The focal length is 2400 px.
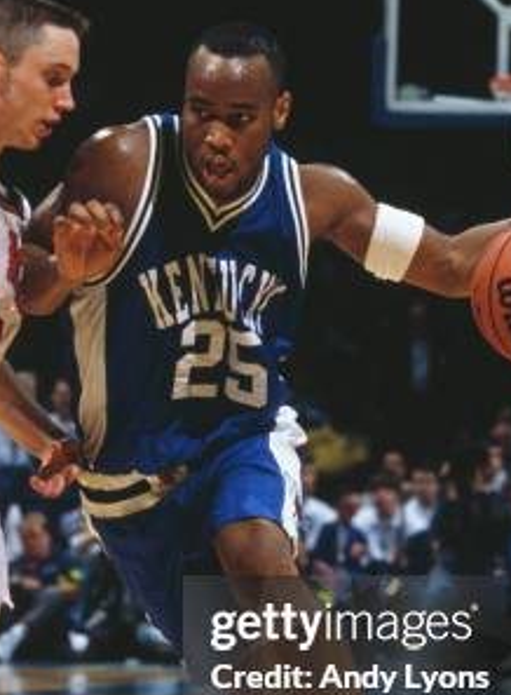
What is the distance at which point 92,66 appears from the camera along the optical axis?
22876 millimetres

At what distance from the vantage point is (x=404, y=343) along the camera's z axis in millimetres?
22312

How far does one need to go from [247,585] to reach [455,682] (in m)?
8.83

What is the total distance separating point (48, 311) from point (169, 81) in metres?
17.8

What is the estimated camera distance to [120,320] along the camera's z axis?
561 centimetres

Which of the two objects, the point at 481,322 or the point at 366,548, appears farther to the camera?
the point at 366,548

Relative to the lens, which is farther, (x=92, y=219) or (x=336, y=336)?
(x=336, y=336)

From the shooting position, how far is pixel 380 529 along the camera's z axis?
16.7 metres

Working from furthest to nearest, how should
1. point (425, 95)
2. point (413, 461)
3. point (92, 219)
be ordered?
point (413, 461) > point (425, 95) > point (92, 219)

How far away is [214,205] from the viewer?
5.63 m

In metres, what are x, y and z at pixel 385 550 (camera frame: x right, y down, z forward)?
(0.90, 1.40, 16.49)

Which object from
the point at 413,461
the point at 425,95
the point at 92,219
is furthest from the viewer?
the point at 413,461

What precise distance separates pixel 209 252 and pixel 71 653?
35.8 feet

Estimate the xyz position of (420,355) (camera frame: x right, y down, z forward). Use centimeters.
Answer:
(151, 8, 2187)

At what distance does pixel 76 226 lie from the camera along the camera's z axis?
5017 millimetres

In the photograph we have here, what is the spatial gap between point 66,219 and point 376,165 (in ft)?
59.8

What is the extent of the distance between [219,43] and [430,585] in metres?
10.2

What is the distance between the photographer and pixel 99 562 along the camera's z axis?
1617 cm

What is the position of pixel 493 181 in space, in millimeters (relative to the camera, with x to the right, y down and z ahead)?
(2319, -1610, 23450)

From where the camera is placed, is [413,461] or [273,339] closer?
[273,339]

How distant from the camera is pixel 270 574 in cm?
535

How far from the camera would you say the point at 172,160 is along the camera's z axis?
5679 millimetres

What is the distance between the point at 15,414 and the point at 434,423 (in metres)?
16.2
